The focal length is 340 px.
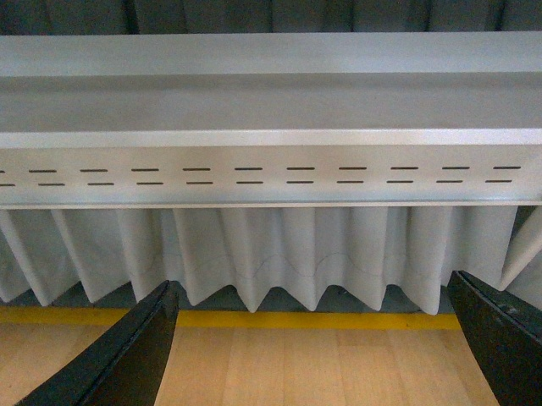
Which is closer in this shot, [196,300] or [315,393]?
[315,393]

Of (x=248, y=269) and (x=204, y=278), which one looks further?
(x=204, y=278)

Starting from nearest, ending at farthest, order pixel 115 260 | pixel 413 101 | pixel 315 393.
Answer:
pixel 413 101 < pixel 315 393 < pixel 115 260

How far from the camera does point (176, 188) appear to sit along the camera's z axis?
2.225 ft

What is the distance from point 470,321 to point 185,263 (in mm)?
682

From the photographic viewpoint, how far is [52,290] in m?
0.767

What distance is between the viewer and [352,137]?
1.517ft

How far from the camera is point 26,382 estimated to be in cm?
68.2

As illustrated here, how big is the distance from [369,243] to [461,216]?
0.734ft

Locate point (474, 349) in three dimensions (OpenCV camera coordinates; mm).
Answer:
(54, 38, 88)

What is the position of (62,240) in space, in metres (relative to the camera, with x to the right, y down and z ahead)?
(-0.440, 0.071, 0.704)

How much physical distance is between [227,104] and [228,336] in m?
0.518

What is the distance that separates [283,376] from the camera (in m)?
0.680

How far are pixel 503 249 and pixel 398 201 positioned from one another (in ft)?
0.717

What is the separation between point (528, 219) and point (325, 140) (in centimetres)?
50.6

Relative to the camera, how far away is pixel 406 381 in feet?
2.206

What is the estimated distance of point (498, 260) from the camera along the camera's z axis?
63.7 centimetres

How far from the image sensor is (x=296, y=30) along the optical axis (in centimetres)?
51.4

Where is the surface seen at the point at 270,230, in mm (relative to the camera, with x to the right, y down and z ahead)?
(-2, 50, 718)

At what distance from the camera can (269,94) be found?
503 millimetres

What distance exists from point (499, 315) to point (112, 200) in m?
0.729

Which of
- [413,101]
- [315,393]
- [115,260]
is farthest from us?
[115,260]

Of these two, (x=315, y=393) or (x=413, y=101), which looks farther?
(x=315, y=393)
